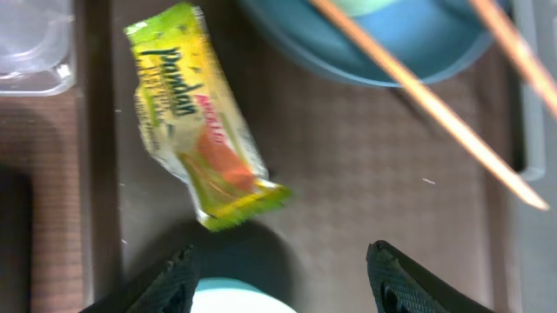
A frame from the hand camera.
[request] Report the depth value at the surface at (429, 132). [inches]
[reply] Its depth is about 9.0 inches.
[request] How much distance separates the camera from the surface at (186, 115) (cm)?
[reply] It's 16.6 centimetres away.
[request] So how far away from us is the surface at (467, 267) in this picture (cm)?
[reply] Roughly 23.4 centimetres.
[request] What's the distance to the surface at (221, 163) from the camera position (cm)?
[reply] 17.1 centimetres or so.
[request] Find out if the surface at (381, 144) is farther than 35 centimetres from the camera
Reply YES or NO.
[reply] NO
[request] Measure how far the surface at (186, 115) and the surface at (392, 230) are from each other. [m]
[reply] Looks like 0.168 metres.
